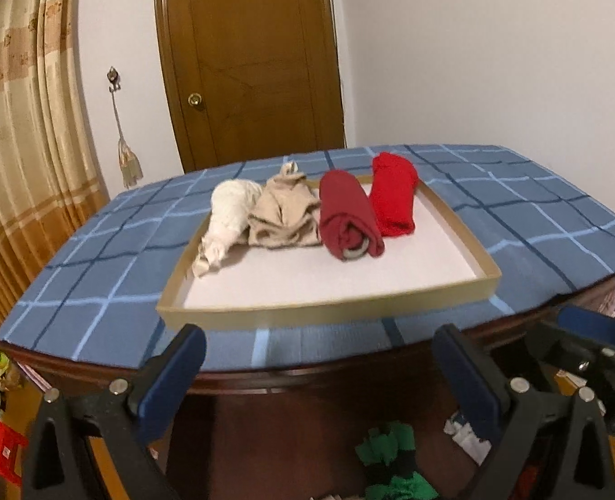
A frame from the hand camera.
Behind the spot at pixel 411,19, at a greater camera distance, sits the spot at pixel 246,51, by 0.321 metres.
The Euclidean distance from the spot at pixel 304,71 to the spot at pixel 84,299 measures 1.404 metres.
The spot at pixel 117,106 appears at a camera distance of 0.951 metres.
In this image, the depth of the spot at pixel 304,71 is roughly 1.235 metres.
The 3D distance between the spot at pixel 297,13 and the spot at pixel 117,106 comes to 1.004 metres.
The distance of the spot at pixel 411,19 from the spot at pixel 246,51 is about 0.776 metres.
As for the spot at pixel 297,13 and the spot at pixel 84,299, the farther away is the spot at pixel 297,13.
